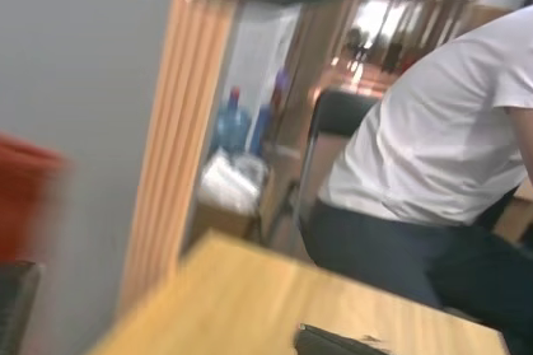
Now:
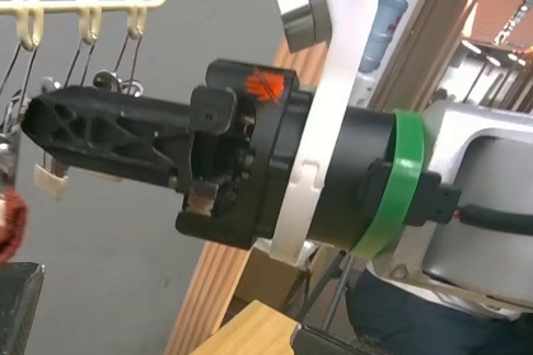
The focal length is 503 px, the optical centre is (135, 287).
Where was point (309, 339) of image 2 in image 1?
on the gripper
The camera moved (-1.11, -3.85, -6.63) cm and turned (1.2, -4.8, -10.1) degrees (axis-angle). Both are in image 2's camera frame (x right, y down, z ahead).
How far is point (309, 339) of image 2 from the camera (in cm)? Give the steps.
Same point in image 1: it moves with the camera, so can't triangulate
Estimated depth ≈ 9.8 cm
